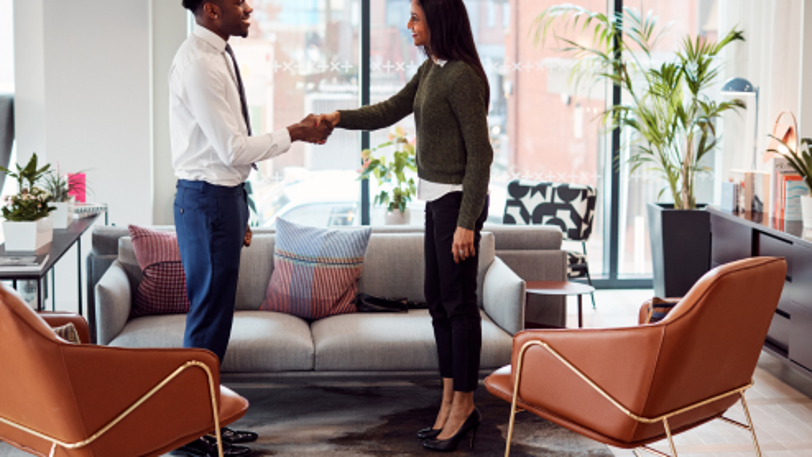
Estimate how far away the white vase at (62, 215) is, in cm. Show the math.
Endpoints: (61, 201), (61, 228)
True size ~ 12.1 cm
Size in the image = 228 - 201 = 27 px
Focal length ~ 920 px
Distance from the camera = focal length * true size / size in the image = 920 * 12.1 / 27 = 412.3 cm
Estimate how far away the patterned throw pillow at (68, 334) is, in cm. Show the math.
Endpoints: (71, 322), (77, 343)
True size ~ 7.6 cm
Size in the image = sqrt((77 - 71)**2 + (343 - 322)**2) = 22 px
Distance from the camera = focal length * true size / size in the image = 920 * 7.6 / 22 = 317.8 cm
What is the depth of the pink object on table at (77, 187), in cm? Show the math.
Endpoints: (78, 172), (78, 202)
True size ~ 15.2 cm
Size in the image = 202 - 172 = 30 px
Distance from the camera = focal length * true size / size in the image = 920 * 15.2 / 30 = 466.1 cm
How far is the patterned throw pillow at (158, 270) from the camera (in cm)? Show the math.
Endpoints: (157, 230), (160, 314)
True size ~ 35.9 cm
Size in the image = sqrt((160 - 157)**2 + (314 - 230)**2) = 84 px
Distance from the camera = focal length * true size / size in the image = 920 * 35.9 / 84 = 393.2 cm
